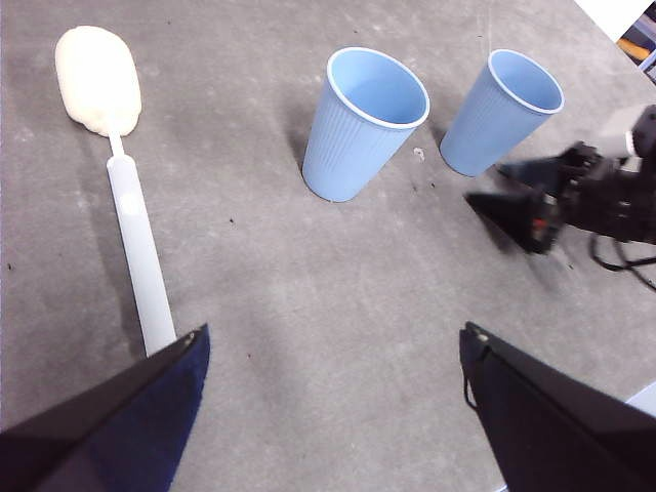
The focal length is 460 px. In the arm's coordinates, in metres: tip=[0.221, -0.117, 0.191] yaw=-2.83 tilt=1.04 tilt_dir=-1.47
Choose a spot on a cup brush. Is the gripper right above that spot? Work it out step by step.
Cup brush: at (128, 206)
Going straight down, the gripper lands at: (231, 471)
Gap right in the image ~ -0.093 m
Gap up in the image ~ 0.151 m
Image right, in the arm's axes = (cos(yaw), sin(yaw)) = (cos(-2.83), sin(-2.83)) = (-0.952, -0.307)
Image up, in the arm's axes = (-sin(yaw), cos(yaw)) = (0.307, -0.952)
Move = gap right * image right + gap up * image up = -0.093 * (-0.952, -0.307) + 0.151 * (0.307, -0.952) = (0.135, -0.115) m
Target = tip + move = (0.221, -0.117) + (0.135, -0.115) = (0.356, -0.232) m
Length of the move = sqrt(0.135**2 + (-0.115)**2) = 0.177 m
Lined up (within 0.02 m)? 0.177 >= 0.02, so no
